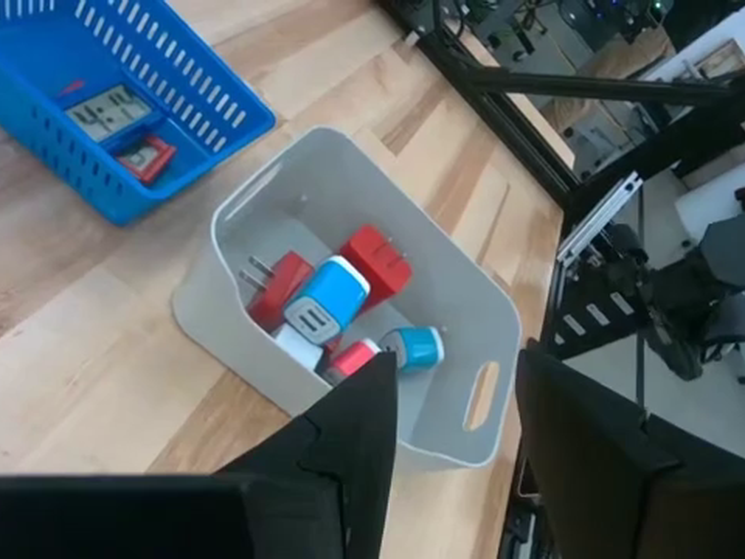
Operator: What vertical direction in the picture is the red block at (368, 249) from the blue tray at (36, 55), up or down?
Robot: down
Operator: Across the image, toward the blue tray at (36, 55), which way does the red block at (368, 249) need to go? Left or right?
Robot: left
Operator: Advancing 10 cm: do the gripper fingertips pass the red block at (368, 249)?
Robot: no
